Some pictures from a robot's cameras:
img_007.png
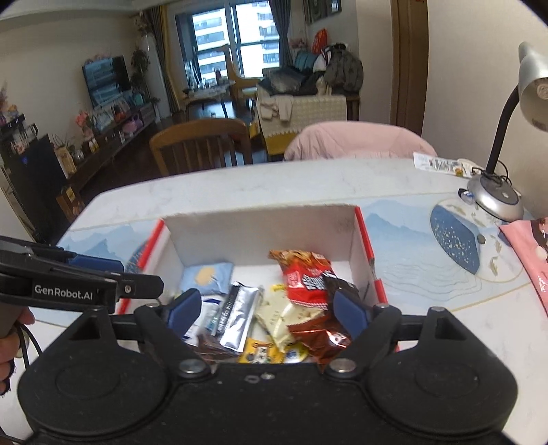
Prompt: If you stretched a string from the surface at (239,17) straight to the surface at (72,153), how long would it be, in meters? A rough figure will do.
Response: ~3.6 metres

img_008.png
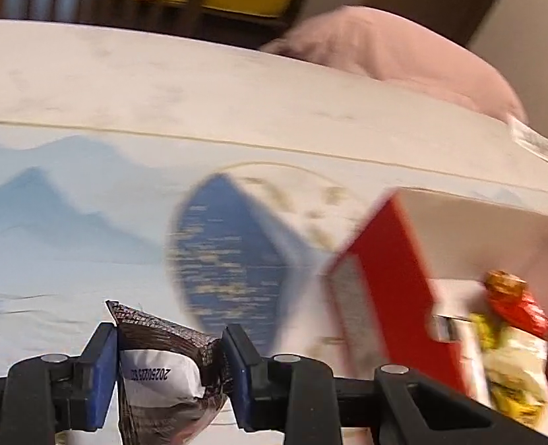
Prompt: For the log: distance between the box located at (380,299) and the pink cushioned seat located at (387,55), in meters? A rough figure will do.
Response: ~0.7 metres

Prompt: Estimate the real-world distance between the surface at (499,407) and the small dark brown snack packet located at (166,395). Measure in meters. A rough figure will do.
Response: ~0.4 metres

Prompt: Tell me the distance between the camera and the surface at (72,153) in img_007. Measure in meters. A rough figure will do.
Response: ~2.1 metres

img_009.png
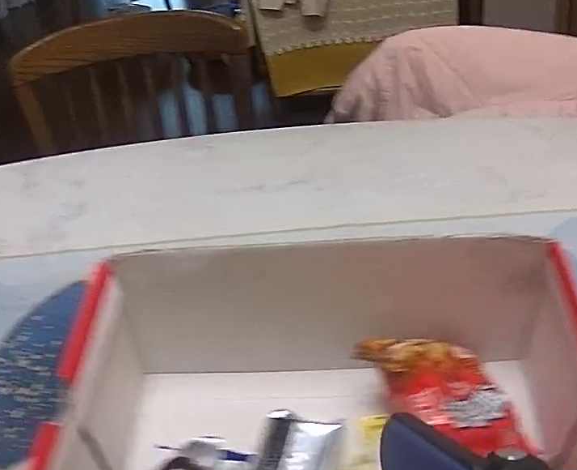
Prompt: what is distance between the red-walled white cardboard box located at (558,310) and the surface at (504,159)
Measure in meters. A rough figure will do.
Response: ~0.3 metres

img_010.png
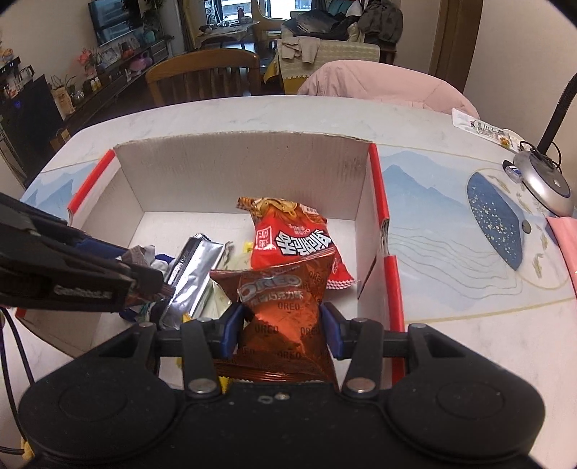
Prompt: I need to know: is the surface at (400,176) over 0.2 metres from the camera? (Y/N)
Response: Y

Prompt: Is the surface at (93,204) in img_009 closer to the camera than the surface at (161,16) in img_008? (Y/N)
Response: Y

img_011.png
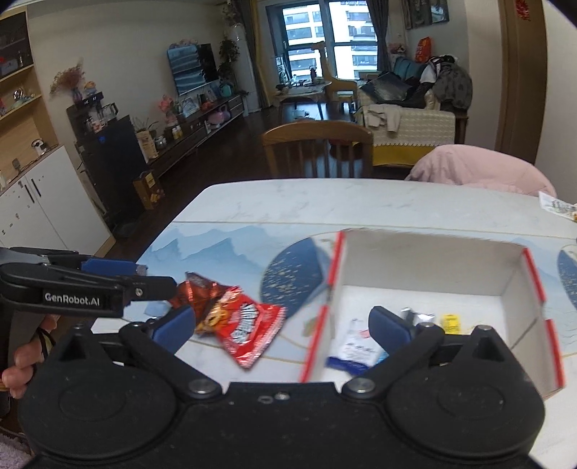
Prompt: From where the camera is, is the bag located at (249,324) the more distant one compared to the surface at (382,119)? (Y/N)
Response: N

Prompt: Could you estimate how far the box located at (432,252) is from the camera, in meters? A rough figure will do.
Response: ~0.3 metres

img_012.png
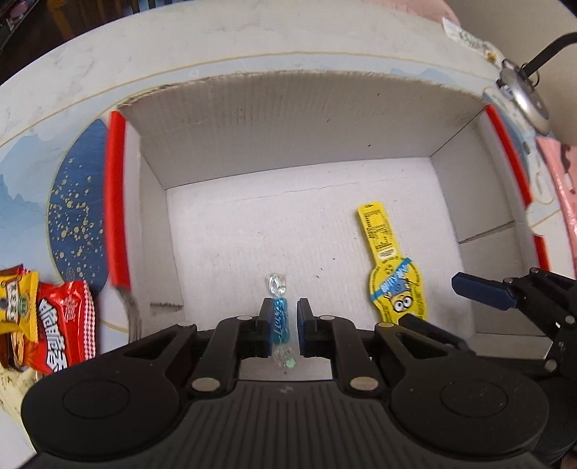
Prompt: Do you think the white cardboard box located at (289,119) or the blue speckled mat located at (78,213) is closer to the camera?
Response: the white cardboard box

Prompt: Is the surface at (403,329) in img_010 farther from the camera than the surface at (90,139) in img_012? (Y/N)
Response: N

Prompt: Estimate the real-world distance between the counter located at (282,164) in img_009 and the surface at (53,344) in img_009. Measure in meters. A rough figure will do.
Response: ~0.3 metres

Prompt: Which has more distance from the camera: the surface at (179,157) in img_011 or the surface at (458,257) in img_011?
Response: the surface at (179,157) in img_011

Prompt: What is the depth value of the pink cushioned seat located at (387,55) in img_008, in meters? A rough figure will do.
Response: ~0.9 metres

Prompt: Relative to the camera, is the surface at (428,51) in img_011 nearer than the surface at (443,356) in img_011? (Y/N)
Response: N

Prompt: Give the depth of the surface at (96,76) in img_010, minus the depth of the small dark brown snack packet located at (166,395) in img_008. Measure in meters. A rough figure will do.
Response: 1.9 metres

